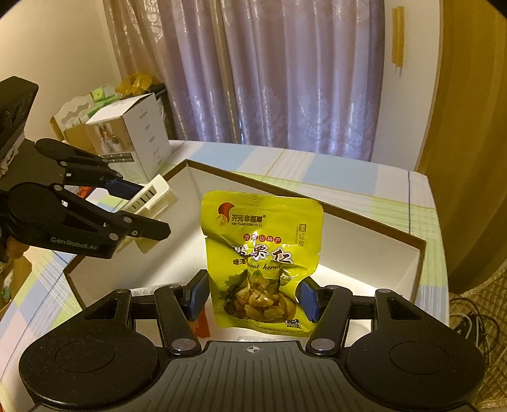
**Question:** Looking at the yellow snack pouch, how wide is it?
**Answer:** That'd be about 6.6 cm.

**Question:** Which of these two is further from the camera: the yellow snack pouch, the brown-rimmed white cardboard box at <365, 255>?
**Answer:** The brown-rimmed white cardboard box is more distant.

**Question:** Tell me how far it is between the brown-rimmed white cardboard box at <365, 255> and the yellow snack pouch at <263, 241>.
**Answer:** Best guess: 17.2 cm.

